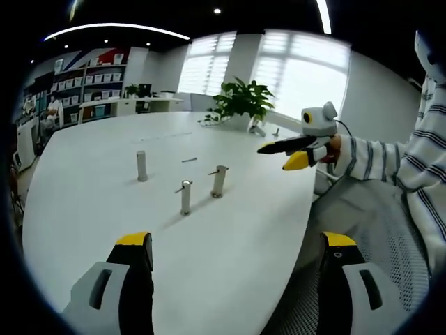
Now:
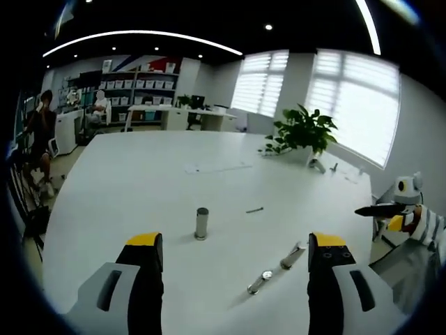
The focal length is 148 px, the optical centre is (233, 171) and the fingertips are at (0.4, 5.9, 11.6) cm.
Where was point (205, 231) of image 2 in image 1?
[145, 174]
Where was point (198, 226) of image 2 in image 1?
[140, 170]
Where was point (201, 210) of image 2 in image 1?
[139, 153]
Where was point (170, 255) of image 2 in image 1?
[116, 196]
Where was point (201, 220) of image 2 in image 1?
[140, 164]
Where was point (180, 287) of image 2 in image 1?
[123, 216]
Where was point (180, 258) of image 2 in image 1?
[124, 196]
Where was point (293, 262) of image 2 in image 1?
[219, 187]
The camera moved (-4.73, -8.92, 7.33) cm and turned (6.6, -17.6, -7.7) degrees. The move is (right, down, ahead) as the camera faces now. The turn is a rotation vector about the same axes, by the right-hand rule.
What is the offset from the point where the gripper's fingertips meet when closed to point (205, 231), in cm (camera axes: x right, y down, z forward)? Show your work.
Same point in image 1: (145, 174)
Lens distortion: too large to triangulate
Estimated depth ≈ 24.6 cm
Right of the camera ≈ -5.0 cm
Down from the camera ≈ 10.7 cm
From the fingertips = (right, down, depth) - fingertips = (-5.0, 10.7, 24.6) - (0.4, 5.9, 11.6) = (-5.4, 4.8, 13.0) cm
Would closing now pinch that exact spot? no
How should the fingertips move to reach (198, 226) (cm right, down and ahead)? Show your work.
Same point in image 1: (140, 170)
Lens distortion: too large to triangulate
Estimated depth ≈ 23.6 cm
Right of the camera ≈ -5.9 cm
Down from the camera ≈ 9.4 cm
From the fingertips = (right, down, depth) - fingertips = (-5.9, 9.4, 23.6) - (0.4, 5.9, 11.6) = (-6.3, 3.5, 12.0) cm
Would closing now pinch that exact spot? no
